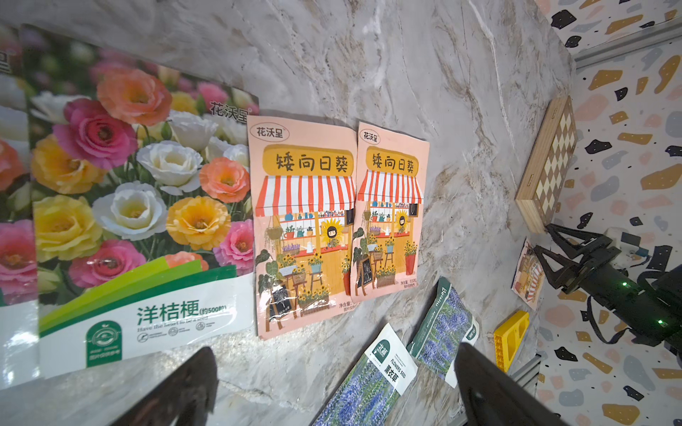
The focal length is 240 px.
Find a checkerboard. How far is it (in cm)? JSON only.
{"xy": [555, 142], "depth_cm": 46.9}
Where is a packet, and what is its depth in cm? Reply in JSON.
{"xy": [382, 375], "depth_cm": 29.5}
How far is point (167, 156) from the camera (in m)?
0.155
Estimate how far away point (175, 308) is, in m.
0.165
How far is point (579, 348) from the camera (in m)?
0.595
